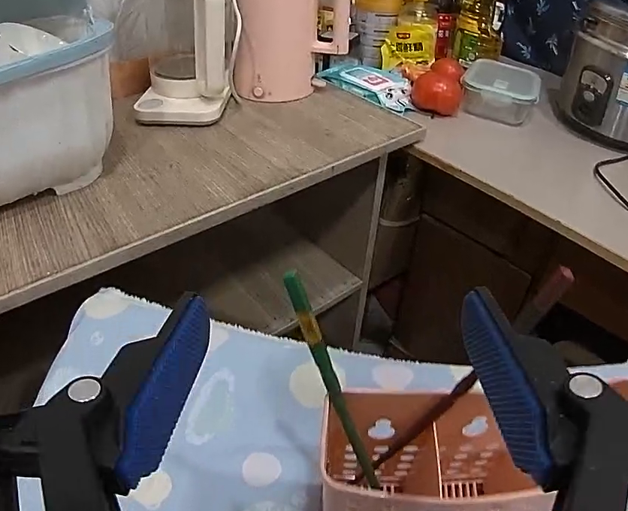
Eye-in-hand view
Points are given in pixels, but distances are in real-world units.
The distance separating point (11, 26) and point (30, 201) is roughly 9.6 inches.
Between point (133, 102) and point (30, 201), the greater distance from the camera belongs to point (133, 102).
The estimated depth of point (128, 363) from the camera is 3.5 inches.
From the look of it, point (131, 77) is 27.9 inches from the camera.
